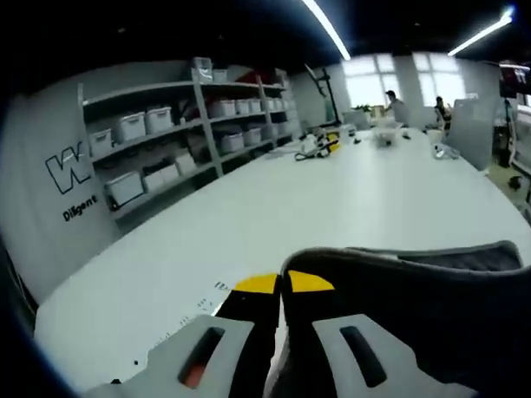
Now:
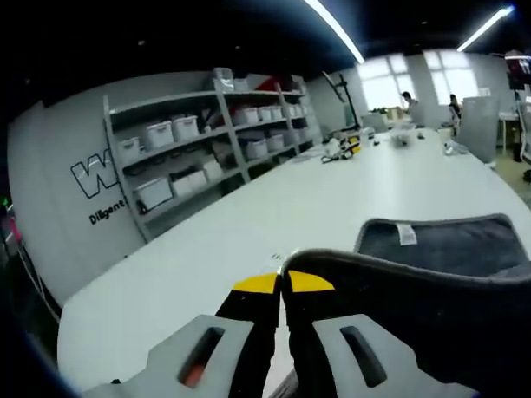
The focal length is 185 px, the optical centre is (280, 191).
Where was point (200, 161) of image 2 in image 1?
[174, 154]
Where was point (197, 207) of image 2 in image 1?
[169, 203]
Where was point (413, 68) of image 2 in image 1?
[400, 69]
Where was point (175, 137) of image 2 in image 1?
[148, 129]
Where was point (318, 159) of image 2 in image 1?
[292, 157]
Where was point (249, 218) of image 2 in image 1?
[204, 225]
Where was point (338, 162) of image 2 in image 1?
[314, 160]
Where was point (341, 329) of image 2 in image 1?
on the gripper
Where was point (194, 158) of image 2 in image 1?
[167, 151]
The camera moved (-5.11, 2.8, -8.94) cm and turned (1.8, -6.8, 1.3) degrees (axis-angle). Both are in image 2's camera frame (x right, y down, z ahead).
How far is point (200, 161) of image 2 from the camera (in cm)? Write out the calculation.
In image 1: (174, 154)
Lens distortion: too large to triangulate
Estimated depth: about 256.7 cm
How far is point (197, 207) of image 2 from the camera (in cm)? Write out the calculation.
In image 1: (169, 203)
Lens distortion: too large to triangulate
Estimated depth: about 241.4 cm
